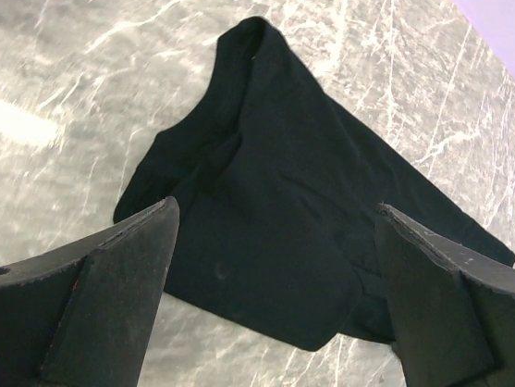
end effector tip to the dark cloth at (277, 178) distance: 22.4 cm
